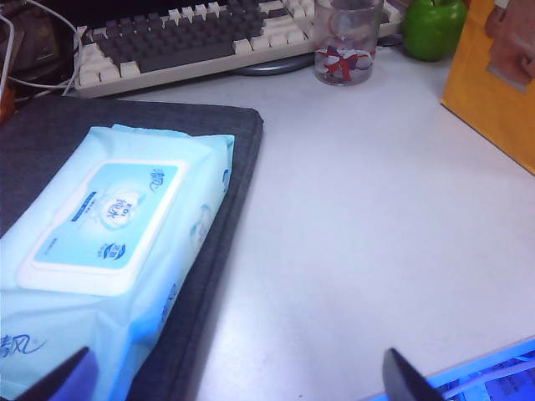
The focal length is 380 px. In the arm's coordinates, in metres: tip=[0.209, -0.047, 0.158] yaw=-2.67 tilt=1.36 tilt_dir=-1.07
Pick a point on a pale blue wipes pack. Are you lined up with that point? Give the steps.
Pale blue wipes pack: at (109, 251)
Spot straight below the gripper: below the image
Gap right in the image ≈ -0.094 m
Gap up in the image ≈ 0.098 m
Image right, in the arm's axes = (cos(yaw), sin(yaw)) = (cos(-2.67), sin(-2.67)) = (-0.891, -0.454)
Image up, in the arm's axes = (-sin(yaw), cos(yaw)) = (0.454, -0.891)
Move = gap right × image right + gap up × image up = -0.094 × (-0.891, -0.454) + 0.098 × (0.454, -0.891) = (0.128, -0.045) m
Target = tip + move = (0.209, -0.047) + (0.128, -0.045) = (0.337, -0.092) m
Distance to move = √(0.128² + (-0.045)²) = 0.136 m
Lined up (within 0.02 m)? 0.136 ≥ 0.02, so no
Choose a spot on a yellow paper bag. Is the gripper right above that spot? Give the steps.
Yellow paper bag: at (493, 75)
Spot straight below the gripper: below the image
Gap right in the image ≈ 0.201 m
Gap up in the image ≈ 0.298 m
Image right, in the arm's axes = (cos(yaw), sin(yaw)) = (cos(-2.67), sin(-2.67)) = (-0.891, -0.454)
Image up, in the arm's axes = (-sin(yaw), cos(yaw)) = (0.454, -0.891)
Move = gap right × image right + gap up × image up = 0.201 × (-0.891, -0.454) + 0.298 × (0.454, -0.891) = (-0.044, -0.357) m
Target = tip + move = (0.209, -0.047) + (-0.044, -0.357) = (0.165, -0.404) m
Distance to move = √((-0.044)² + (-0.357)²) = 0.360 m
Lined up (within 0.02 m)? 0.360 ≥ 0.02, so no
